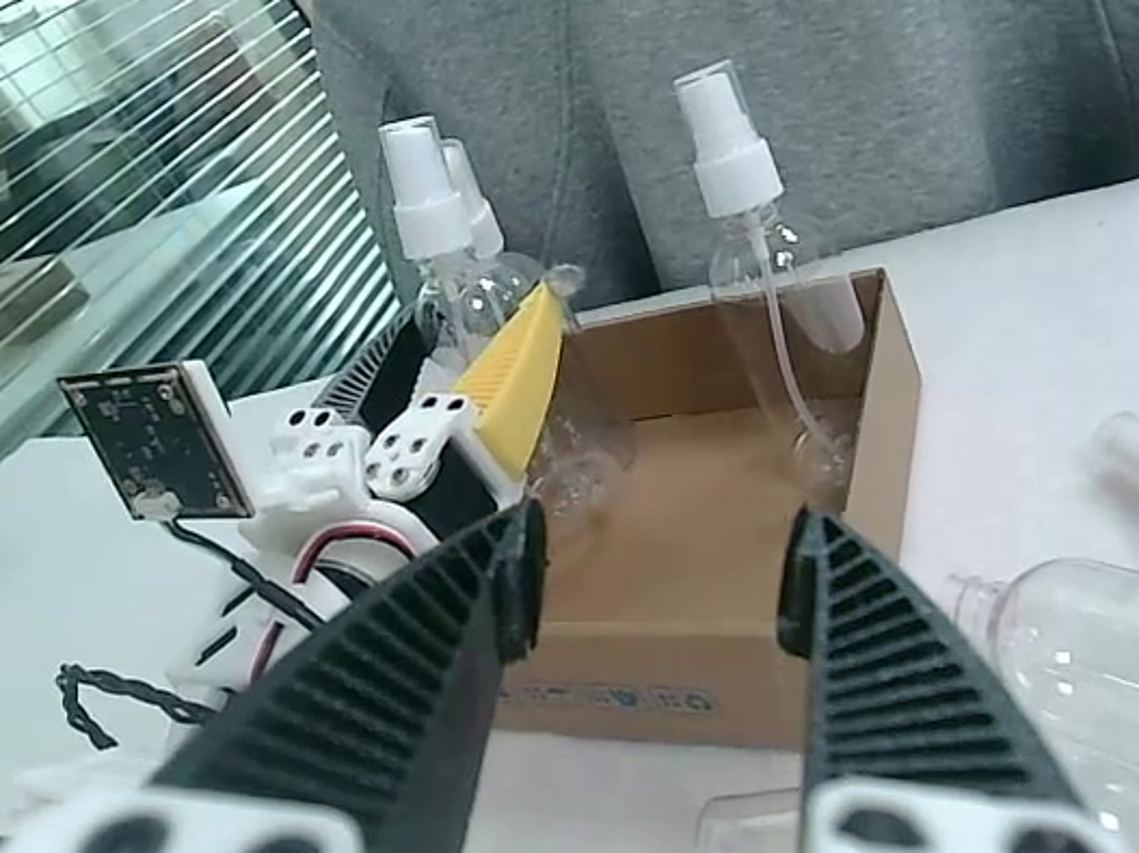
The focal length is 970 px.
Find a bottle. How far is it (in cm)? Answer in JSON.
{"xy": [785, 309], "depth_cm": 32.1}
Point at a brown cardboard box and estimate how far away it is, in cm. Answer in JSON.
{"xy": [655, 642], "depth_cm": 25.6}
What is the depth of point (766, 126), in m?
0.469
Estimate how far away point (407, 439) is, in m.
0.266
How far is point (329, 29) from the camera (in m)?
0.500
